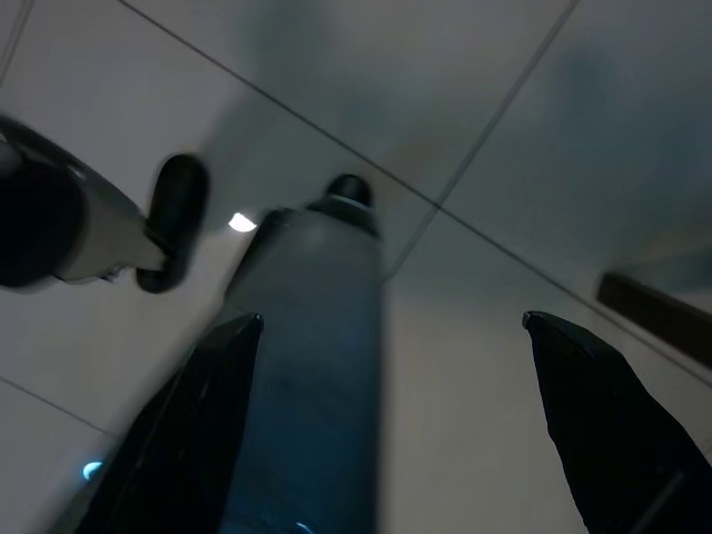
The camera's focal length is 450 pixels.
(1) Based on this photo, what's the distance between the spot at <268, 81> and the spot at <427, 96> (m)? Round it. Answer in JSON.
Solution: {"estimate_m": 0.20}
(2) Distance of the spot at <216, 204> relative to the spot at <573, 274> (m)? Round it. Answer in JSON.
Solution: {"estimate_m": 0.48}
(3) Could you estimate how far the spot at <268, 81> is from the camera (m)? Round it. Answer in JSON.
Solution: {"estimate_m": 0.55}
